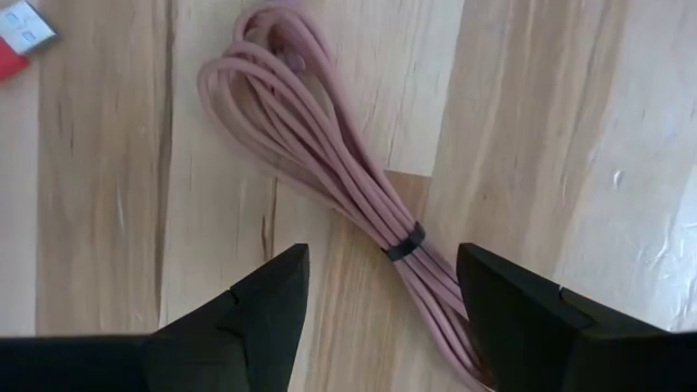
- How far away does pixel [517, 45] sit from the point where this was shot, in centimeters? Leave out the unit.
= 11.6
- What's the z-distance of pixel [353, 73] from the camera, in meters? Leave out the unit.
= 0.117
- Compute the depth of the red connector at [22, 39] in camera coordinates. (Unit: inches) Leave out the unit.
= 4.3
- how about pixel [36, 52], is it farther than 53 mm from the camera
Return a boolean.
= True
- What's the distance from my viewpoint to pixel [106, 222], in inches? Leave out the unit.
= 4.8
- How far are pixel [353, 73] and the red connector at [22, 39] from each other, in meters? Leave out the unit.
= 0.104
